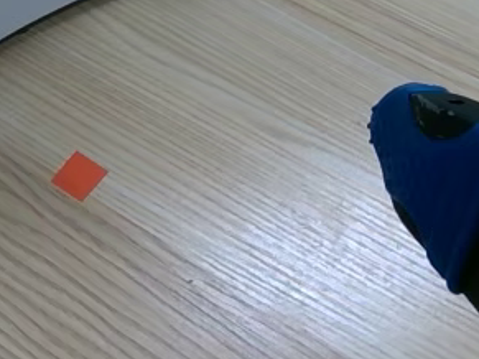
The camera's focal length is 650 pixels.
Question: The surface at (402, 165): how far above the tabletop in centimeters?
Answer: 19.6 centimetres

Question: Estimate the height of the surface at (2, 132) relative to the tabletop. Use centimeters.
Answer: 0.0 centimetres

